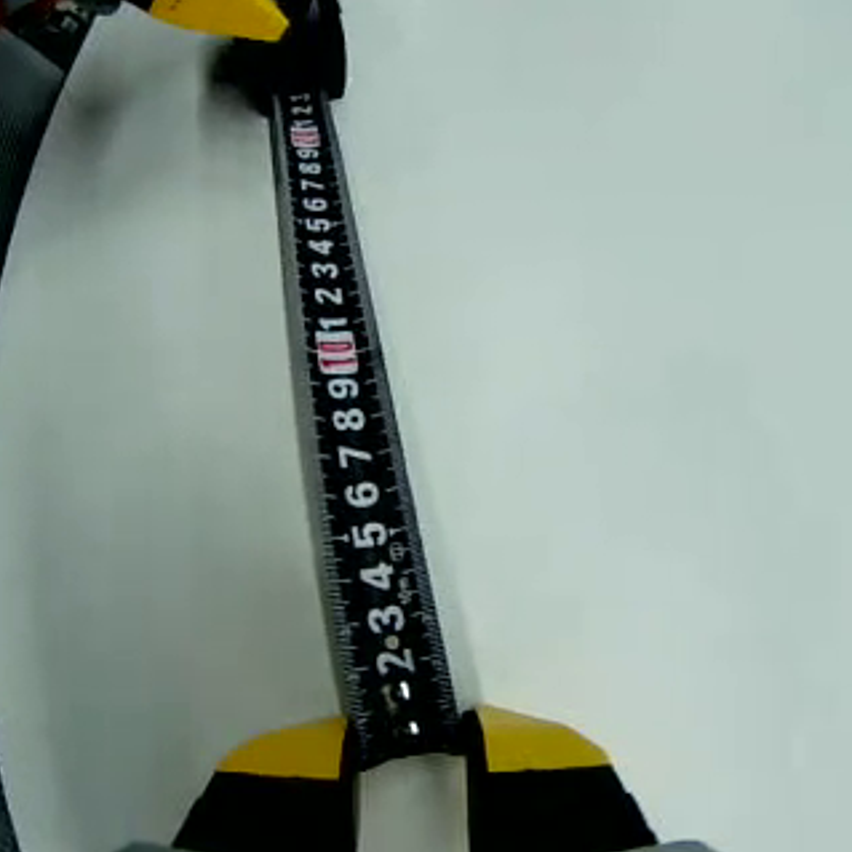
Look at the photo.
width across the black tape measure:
0.9 inches
